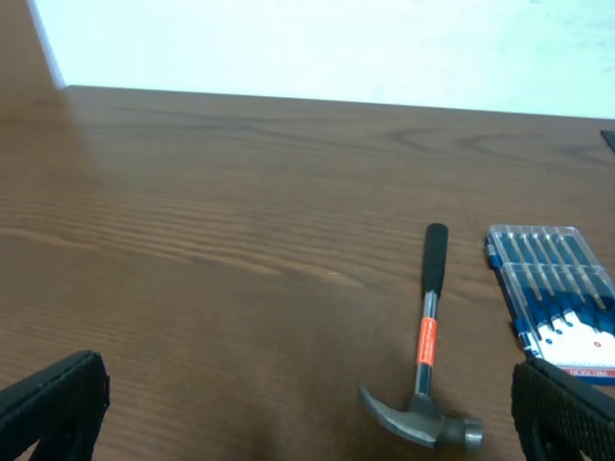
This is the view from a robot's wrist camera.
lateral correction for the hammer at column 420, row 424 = right
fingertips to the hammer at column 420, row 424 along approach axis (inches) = 3.0
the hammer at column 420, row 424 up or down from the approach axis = down
